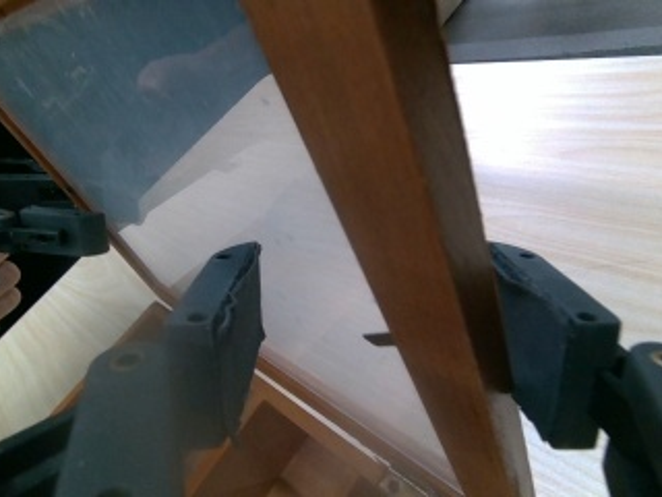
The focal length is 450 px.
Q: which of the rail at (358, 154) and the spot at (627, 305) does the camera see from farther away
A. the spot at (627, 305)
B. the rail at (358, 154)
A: A.
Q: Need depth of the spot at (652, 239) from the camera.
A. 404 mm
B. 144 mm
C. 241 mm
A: C.
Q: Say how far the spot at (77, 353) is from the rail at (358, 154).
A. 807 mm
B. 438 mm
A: B.
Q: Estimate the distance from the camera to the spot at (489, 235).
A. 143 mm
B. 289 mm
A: B.
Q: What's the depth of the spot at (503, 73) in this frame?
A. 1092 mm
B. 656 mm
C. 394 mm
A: C.
